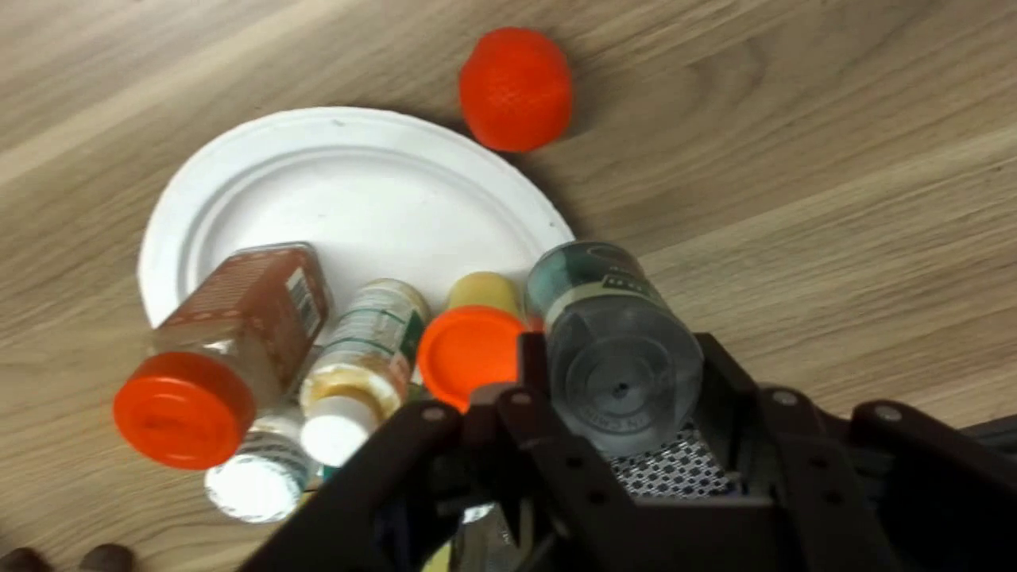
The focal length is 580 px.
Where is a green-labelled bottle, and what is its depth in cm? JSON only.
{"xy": [616, 350], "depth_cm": 14.6}
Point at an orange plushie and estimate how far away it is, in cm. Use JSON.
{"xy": [517, 90], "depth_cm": 20.5}
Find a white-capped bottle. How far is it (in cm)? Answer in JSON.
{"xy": [362, 360], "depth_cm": 23.4}
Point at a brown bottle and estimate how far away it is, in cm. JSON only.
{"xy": [238, 332], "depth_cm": 21.9}
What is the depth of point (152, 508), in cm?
38.6
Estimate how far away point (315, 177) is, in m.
0.27
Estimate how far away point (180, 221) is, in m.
0.26
